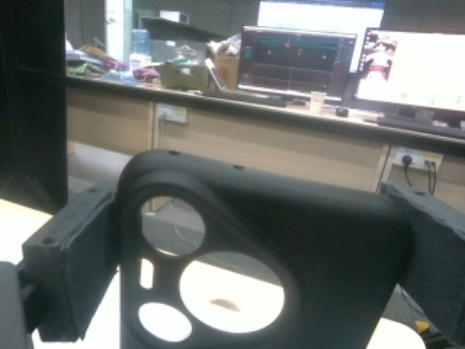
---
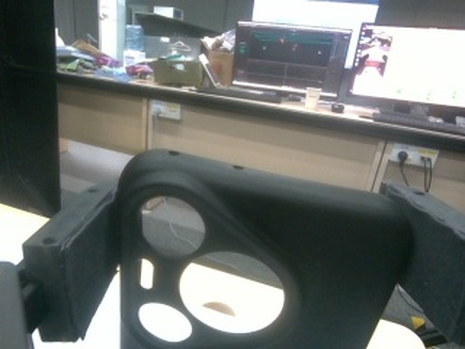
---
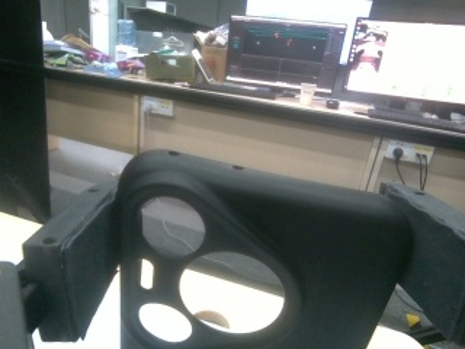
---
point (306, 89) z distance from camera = 151.0 cm
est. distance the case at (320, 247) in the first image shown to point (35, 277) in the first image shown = 6.7 cm
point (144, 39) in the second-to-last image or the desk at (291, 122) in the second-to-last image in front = The desk at (291, 122) in the second-to-last image
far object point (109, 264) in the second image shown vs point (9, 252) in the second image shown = Point (9, 252) in the second image shown
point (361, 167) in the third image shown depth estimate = 146.2 cm
